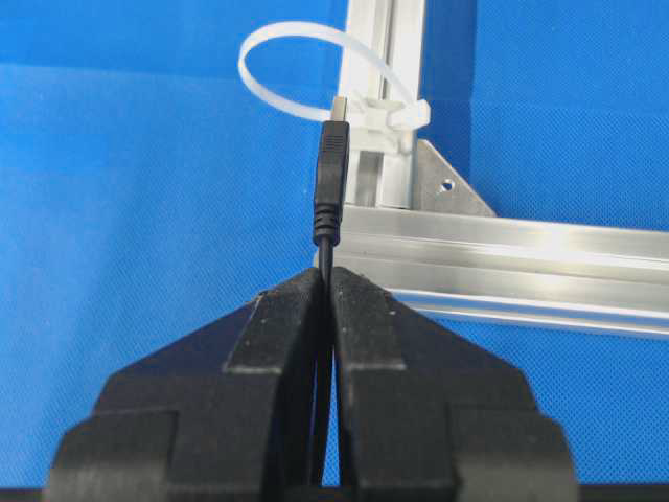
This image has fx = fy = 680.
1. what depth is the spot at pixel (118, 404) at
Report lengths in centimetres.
Maybe 7.4 cm.
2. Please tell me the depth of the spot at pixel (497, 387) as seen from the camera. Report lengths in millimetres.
Its depth is about 78 mm.
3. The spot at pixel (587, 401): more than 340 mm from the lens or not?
No.
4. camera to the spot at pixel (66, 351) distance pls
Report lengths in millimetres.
Roughly 243 mm.
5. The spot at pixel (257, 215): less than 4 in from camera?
No.
